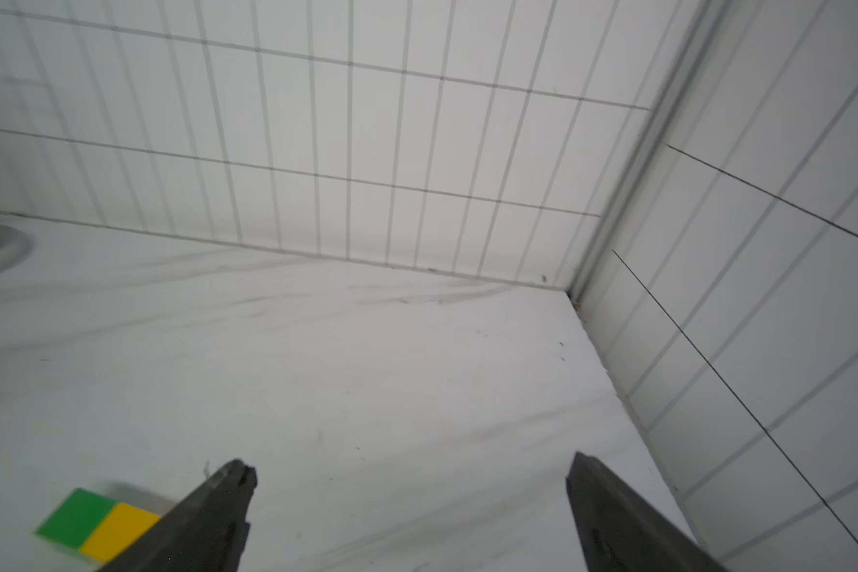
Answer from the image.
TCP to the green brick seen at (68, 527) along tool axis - 7.7cm
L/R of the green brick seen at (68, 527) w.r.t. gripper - left
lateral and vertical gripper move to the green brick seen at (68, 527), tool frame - left: 25.1cm; down: 16.3cm
